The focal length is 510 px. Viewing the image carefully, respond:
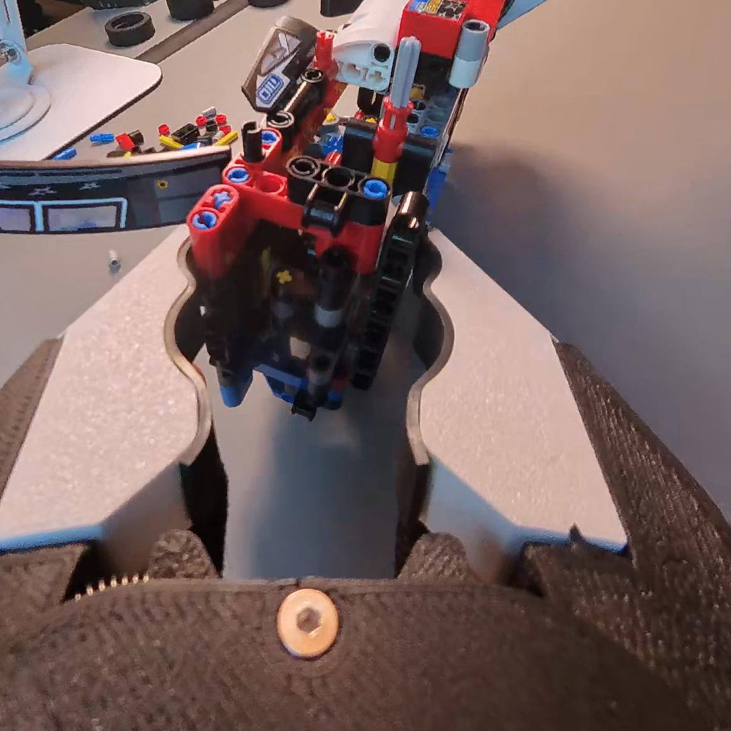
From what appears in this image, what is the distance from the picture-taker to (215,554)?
180 mm

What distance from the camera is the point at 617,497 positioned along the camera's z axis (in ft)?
0.24

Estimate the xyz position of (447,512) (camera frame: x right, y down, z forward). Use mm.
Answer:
(11, 19, 76)

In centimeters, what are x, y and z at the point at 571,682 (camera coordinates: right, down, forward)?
(1.8, 2.8, 5.4)

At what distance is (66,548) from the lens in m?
0.06

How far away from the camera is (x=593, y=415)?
84 millimetres

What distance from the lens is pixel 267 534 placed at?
18.3cm

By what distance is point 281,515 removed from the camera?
0.612ft

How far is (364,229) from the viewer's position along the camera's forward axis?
0.11m

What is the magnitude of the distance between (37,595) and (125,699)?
0.058 feet

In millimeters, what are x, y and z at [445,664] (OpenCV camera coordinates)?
(7, 27, 54)

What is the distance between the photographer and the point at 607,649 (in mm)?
57

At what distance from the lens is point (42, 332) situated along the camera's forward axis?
9.03 inches

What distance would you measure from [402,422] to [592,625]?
0.14 metres
